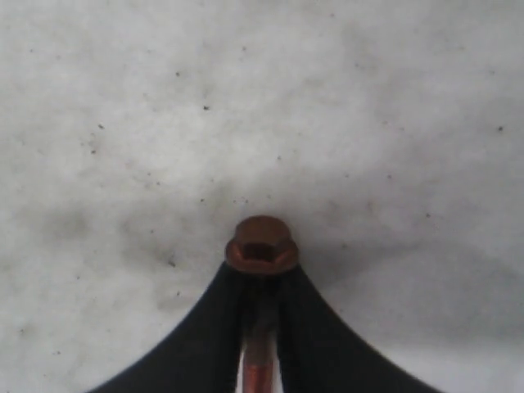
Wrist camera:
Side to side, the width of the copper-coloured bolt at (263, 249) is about 0.8 inches.
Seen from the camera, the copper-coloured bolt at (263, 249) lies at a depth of 4.1 inches.
